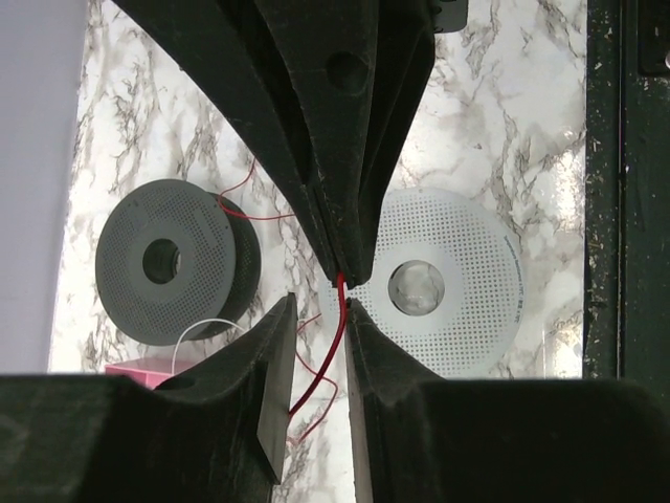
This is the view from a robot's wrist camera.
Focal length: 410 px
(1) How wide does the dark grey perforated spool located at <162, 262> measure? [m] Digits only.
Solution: 0.207
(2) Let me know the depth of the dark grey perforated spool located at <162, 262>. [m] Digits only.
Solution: 0.526
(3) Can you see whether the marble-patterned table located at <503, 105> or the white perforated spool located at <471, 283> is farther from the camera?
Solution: marble-patterned table
